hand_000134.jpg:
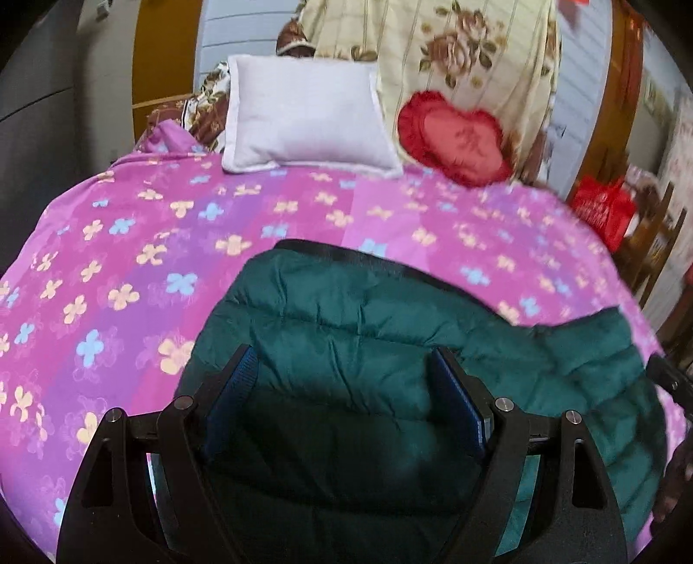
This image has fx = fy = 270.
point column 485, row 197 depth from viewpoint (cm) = 64.5
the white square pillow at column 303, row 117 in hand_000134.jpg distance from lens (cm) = 49.5
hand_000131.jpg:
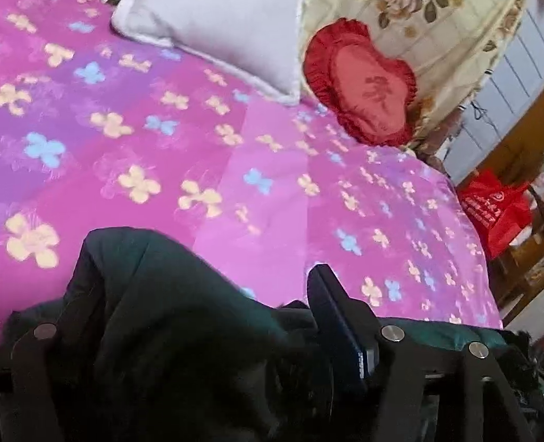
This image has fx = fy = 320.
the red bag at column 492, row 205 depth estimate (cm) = 116.6
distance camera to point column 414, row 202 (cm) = 73.1
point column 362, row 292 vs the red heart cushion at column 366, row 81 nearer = point column 362, row 292
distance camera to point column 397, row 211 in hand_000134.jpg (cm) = 42.3
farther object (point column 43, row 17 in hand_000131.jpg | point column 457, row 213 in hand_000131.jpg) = point column 457, row 213 in hand_000131.jpg
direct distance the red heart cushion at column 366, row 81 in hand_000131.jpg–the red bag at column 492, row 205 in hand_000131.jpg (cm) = 83.5
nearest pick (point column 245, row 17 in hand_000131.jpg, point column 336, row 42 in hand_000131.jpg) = point column 245, row 17 in hand_000131.jpg
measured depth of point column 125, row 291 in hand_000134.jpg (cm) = 21.6
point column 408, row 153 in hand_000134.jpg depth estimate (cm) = 75.5
